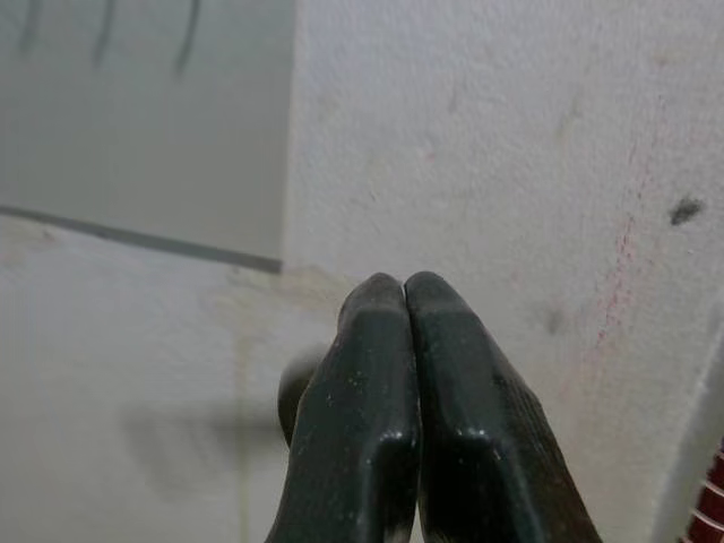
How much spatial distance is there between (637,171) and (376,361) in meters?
0.215

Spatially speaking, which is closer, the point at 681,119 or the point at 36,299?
the point at 681,119

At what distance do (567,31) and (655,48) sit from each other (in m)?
0.039

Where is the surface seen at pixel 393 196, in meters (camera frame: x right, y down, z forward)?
(0.017, -0.039, 0.258)

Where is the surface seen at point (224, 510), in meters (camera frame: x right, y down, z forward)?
(-0.109, 0.192, 0.358)

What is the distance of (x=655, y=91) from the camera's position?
0.212 m

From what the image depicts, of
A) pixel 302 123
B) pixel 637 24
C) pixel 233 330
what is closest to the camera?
pixel 637 24

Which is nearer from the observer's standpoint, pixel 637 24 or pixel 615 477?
pixel 637 24

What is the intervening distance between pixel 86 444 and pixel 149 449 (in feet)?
0.212

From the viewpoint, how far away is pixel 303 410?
63 mm

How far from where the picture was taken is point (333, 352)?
0.069 m

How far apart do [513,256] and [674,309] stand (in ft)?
0.278

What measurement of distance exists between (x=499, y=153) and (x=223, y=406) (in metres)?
0.254

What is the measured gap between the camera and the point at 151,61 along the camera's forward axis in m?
0.274

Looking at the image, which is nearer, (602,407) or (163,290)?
(602,407)

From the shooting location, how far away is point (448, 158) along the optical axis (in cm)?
24.5

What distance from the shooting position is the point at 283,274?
0.291 metres

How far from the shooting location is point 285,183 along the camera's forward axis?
27.2cm

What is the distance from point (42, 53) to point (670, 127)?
36.6cm

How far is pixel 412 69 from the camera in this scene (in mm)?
237

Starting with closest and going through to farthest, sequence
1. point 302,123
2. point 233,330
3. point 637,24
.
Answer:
point 637,24
point 302,123
point 233,330

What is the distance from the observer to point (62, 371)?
36.8 centimetres

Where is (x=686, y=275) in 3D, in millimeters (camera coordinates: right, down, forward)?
(162, 5, 229)
